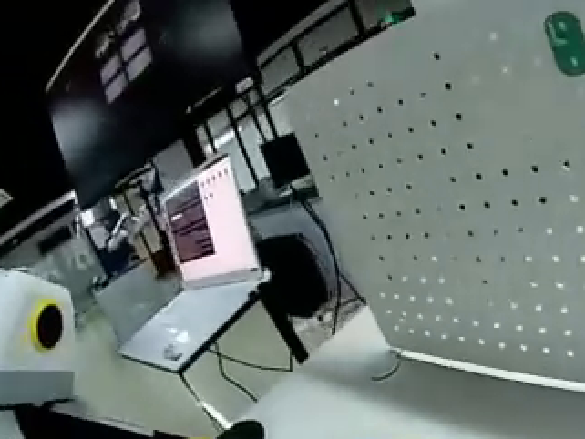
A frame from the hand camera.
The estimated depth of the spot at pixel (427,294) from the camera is 39.5 cm.
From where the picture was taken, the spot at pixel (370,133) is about 36.1 cm away.
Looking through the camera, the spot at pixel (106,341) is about 438.4 cm away.
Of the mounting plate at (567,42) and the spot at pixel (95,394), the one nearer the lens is the mounting plate at (567,42).
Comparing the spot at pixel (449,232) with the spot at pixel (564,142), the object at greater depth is the spot at pixel (449,232).
